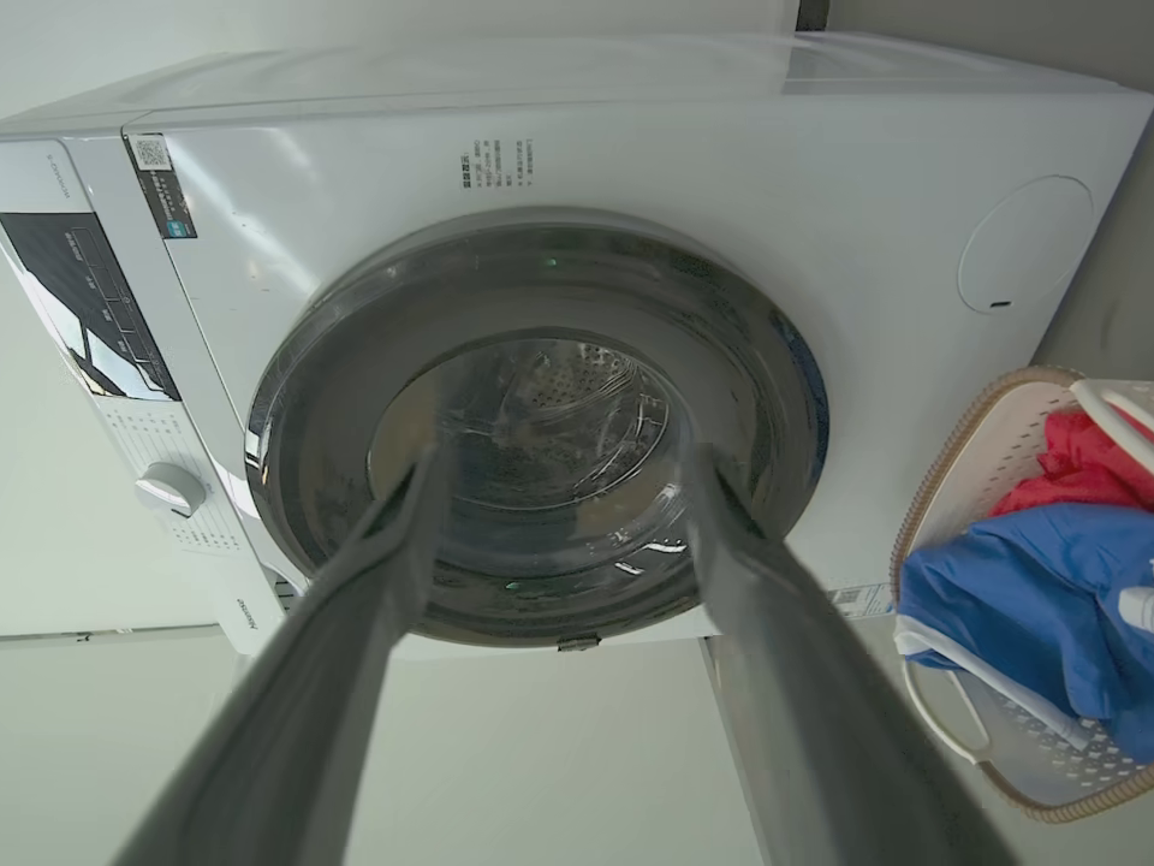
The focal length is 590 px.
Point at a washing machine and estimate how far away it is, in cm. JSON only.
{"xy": [551, 254], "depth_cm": 37.2}
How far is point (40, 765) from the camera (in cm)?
128.4
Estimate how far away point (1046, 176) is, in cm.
42.0
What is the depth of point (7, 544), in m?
1.35
